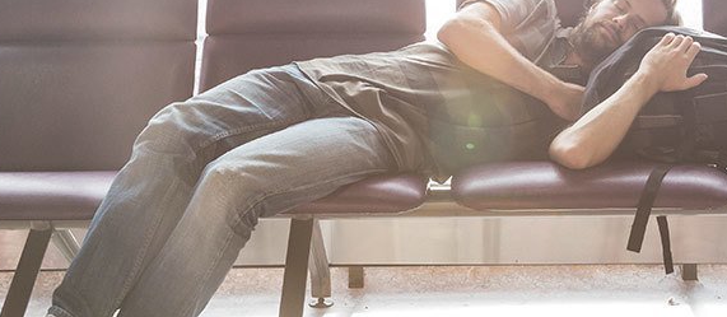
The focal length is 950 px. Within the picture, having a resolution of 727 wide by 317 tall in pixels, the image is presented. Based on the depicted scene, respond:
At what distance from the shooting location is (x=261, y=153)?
1.50m

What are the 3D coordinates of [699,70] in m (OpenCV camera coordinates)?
(0.62, -0.16, 1.73)

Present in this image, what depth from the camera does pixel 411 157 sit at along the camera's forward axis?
174cm

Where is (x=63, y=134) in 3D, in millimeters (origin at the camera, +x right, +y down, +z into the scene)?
(-676, -53, 2255)

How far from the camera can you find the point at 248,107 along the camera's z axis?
1.67 meters

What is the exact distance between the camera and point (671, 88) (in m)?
1.70

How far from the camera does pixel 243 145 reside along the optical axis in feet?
5.04

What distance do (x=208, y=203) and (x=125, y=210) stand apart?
0.12 metres

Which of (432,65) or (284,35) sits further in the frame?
(284,35)

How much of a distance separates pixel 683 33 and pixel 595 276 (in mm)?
924

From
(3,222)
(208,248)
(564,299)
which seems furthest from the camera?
(564,299)

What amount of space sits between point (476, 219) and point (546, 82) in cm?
81

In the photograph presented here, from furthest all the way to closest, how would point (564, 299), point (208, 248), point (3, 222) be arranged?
point (564, 299), point (3, 222), point (208, 248)

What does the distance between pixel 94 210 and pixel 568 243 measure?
134 cm

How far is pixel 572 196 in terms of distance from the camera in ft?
4.91

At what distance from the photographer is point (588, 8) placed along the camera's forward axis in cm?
208

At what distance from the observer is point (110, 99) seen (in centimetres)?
228

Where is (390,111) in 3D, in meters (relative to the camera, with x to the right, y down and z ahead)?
(0.05, -0.09, 1.77)

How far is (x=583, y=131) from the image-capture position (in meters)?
1.59

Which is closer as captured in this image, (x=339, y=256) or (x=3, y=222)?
(x=3, y=222)

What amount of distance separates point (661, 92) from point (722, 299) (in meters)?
0.77

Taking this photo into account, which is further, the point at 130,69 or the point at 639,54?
the point at 130,69

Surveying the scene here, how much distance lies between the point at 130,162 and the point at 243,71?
809 mm
